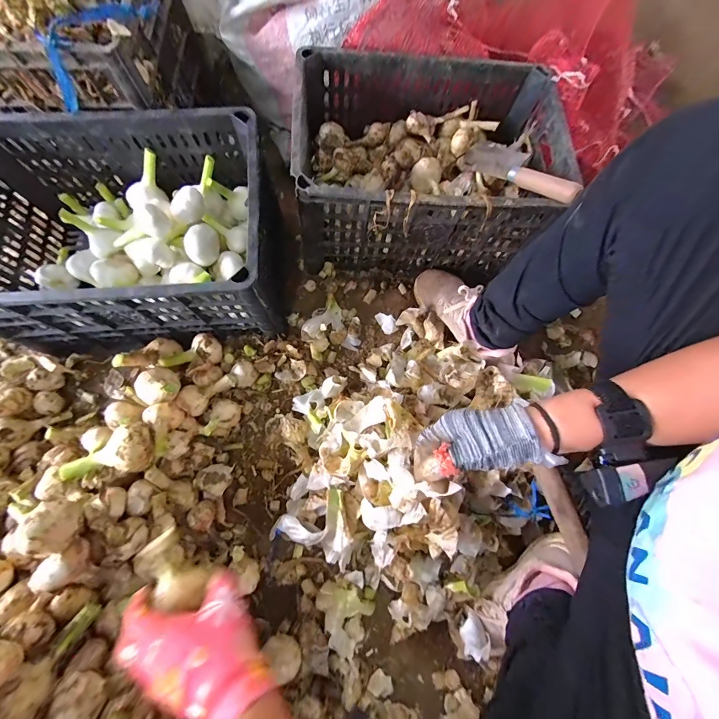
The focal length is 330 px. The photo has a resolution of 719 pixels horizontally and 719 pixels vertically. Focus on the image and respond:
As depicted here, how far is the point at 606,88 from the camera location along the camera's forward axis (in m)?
0.645

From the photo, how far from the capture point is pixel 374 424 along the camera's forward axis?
518 mm

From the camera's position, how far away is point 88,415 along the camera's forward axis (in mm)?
577

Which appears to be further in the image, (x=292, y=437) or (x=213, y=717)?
(x=292, y=437)

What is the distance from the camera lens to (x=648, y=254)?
29.4 centimetres

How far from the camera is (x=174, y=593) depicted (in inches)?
12.53

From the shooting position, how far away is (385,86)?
0.569 meters

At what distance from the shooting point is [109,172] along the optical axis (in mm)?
540

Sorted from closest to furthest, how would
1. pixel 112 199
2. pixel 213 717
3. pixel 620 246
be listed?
pixel 213 717, pixel 620 246, pixel 112 199

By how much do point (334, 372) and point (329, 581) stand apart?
0.347 metres

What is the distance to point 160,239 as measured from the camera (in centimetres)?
48.9

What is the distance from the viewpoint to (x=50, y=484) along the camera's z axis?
0.467 m

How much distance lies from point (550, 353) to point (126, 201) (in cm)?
83.7

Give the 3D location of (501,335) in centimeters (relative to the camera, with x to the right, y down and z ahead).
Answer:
(22.4, -3.7, 52.2)

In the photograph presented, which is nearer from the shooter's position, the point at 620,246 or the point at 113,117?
the point at 620,246

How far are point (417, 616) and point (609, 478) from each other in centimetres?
38.7

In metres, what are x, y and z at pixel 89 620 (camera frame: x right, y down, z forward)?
(-0.327, 0.316, 0.398)

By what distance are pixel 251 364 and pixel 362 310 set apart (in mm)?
237

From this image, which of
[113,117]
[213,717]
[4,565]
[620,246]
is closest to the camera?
[213,717]

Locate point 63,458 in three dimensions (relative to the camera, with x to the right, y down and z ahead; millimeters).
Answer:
(-446, 148, 496)

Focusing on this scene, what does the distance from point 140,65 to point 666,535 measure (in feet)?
2.712

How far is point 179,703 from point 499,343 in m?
0.559

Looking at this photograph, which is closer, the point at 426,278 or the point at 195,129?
the point at 195,129
